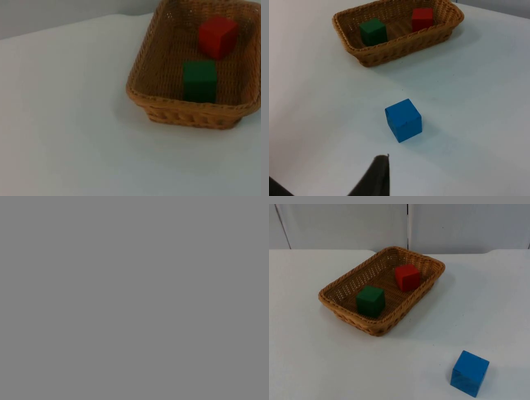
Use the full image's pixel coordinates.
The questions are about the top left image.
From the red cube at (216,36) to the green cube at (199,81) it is 12.4 centimetres.
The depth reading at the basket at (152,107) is 47.6 centimetres.
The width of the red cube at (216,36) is 7.0 centimetres.
